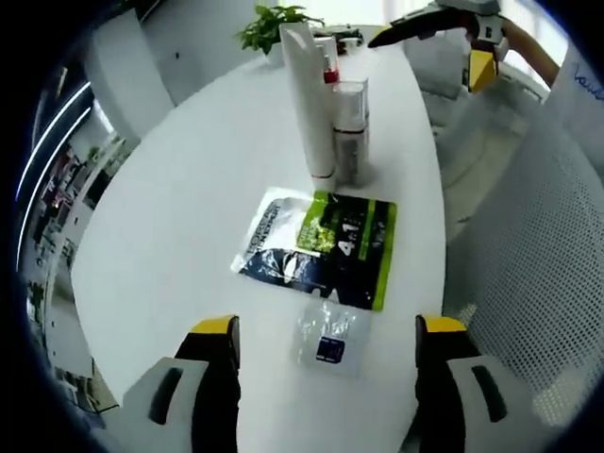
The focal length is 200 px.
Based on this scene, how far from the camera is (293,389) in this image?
0.448 feet

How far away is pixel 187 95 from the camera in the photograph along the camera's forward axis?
1928mm

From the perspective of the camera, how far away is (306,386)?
0.14 metres

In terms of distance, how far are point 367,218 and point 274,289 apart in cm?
12.1

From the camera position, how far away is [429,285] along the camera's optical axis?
167mm

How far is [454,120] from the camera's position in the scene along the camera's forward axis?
23.1cm

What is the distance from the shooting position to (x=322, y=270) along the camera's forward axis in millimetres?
188

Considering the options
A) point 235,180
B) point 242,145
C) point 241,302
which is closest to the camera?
point 241,302

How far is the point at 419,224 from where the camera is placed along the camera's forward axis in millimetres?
201

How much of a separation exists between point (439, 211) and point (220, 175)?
324 mm

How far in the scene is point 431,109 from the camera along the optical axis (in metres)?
1.01

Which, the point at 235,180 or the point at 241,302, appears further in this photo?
the point at 235,180

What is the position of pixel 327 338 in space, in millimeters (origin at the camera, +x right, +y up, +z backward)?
(6, -92, -158)

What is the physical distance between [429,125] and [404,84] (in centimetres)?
24.5

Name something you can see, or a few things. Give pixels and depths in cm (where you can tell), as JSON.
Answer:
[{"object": "table", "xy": [188, 208], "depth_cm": 26.5}, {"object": "clear bottle", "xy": [348, 129]}, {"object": "white tube", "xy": [308, 99], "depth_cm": 12.9}, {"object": "small clear sachet", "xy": [327, 339]}]

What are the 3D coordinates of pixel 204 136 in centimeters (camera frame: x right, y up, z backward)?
(-28.8, 23.7, -38.9)

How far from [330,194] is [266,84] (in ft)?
1.92

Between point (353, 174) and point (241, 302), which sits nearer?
point (241, 302)
